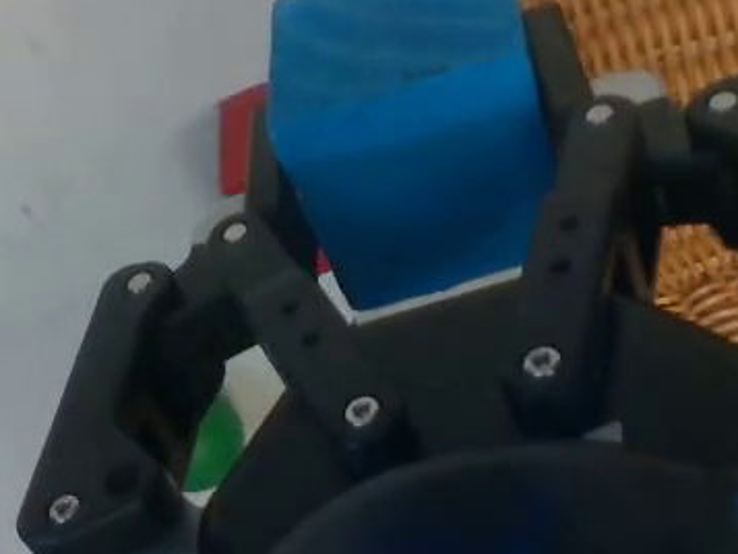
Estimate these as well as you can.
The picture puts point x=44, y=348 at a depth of 49.6 centimeters.
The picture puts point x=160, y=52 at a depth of 41.3 centimeters.
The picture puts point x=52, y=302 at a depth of 48.0 centimeters.
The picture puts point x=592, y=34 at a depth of 41.1 centimeters.
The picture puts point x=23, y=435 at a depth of 52.8 centimeters.
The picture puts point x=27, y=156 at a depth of 43.4 centimeters.
